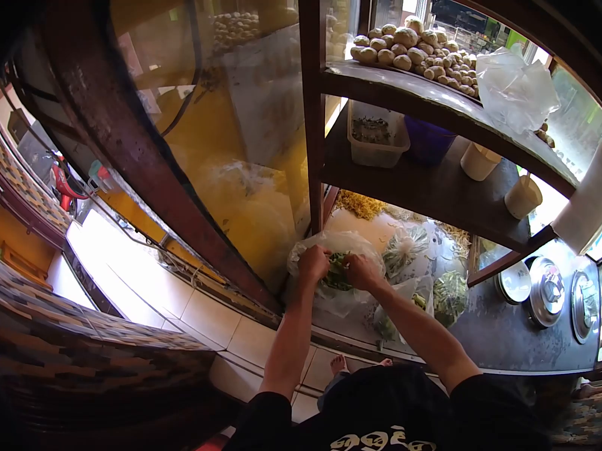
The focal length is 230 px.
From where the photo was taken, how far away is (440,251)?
0.646 metres

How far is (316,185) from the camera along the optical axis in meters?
0.483

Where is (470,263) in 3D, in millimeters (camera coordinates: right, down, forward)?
(547, 123, 601)

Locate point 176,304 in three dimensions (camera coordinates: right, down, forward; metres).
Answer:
(-0.904, 0.553, 1.421)

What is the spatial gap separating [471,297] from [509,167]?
16.50 inches

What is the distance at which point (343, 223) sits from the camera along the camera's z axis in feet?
2.374

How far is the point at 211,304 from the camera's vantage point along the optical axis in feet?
4.632

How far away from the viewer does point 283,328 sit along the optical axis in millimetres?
400

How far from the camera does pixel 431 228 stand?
0.687m

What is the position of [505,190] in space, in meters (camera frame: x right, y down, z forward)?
(0.493, -0.088, 0.397)

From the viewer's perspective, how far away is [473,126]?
213mm

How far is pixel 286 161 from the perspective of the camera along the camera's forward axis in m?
0.467

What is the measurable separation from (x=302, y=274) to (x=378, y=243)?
28.9 centimetres

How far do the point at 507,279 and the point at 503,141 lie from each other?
59.3 centimetres

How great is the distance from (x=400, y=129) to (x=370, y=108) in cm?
12.5

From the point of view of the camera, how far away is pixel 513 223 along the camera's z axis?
35.1 centimetres
